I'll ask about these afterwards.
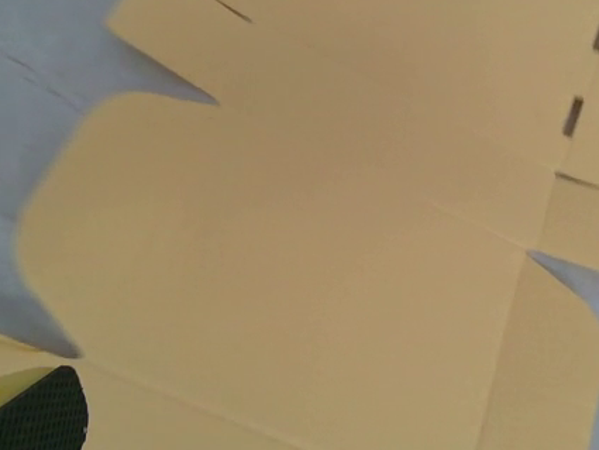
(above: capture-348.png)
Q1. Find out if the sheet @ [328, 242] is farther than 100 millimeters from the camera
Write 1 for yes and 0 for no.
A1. 1

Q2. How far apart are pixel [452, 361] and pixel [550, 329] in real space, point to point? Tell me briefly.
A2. About 46 millimeters, straight-line.

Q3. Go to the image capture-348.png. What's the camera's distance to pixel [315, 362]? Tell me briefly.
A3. 202 millimeters from the camera.

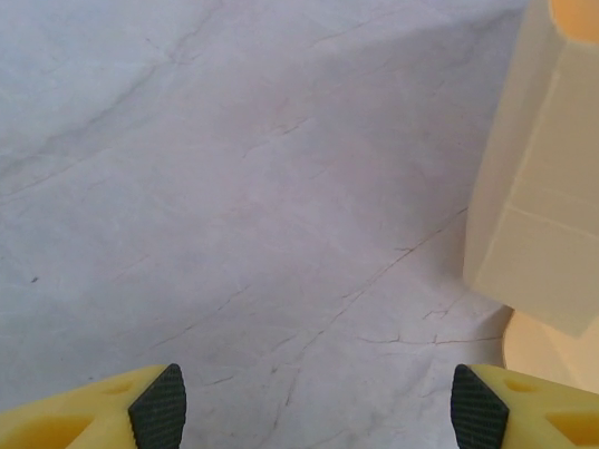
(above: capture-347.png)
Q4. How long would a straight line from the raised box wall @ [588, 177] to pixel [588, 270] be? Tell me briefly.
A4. Straight line: 34 millimeters.

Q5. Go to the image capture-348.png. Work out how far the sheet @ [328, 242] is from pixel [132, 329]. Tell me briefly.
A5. Roughly 75 millimeters.

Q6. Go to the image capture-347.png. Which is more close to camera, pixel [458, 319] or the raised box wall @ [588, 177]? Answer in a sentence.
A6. The raised box wall @ [588, 177] is closest.

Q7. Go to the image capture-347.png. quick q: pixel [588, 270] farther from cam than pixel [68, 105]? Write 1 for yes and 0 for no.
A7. 0

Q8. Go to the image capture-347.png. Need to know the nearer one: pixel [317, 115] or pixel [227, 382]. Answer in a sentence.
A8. Pixel [227, 382] is closer.

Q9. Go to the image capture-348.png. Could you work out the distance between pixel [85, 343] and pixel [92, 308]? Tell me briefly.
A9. ~11 millimeters

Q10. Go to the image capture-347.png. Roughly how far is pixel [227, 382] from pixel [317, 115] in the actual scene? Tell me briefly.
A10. Around 130 millimeters, point to point.

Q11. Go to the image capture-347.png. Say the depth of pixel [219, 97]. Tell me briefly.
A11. About 216 millimeters.

